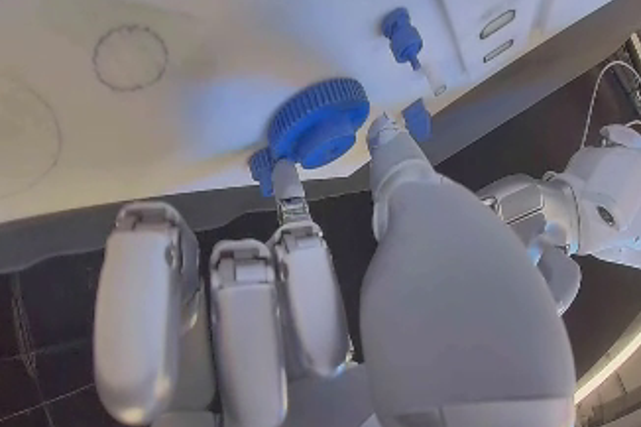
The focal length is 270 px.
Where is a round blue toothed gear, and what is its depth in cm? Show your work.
Location: (319, 124)
Edge pixels: (270, 148), (367, 100)
Size in the image = √((367 - 270)² + (148 - 100)²) = 108 px
Physical size ≈ 5.6 cm
Distance from the camera = focal length × physical size / size in the image = 270 × 5.6 / 108 = 14.0 cm
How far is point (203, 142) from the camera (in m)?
0.12
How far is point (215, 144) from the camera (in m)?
0.13
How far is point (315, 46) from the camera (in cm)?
10.1
